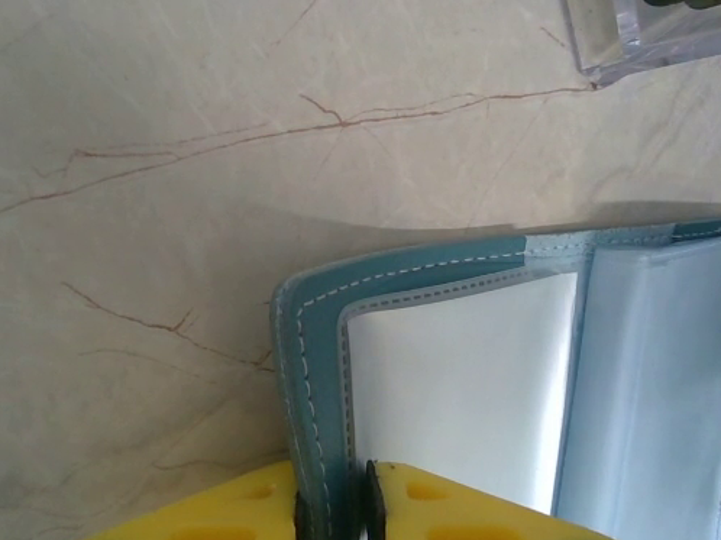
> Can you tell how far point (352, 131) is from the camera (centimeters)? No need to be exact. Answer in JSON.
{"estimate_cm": 9}
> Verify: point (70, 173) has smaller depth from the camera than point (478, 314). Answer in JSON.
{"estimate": true}
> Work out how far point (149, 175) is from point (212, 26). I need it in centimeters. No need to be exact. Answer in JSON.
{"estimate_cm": 2}
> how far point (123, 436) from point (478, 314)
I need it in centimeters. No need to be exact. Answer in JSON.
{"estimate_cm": 6}
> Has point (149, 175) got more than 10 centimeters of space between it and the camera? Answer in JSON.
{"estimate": false}
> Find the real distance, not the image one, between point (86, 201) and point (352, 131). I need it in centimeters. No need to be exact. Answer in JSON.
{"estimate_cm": 4}
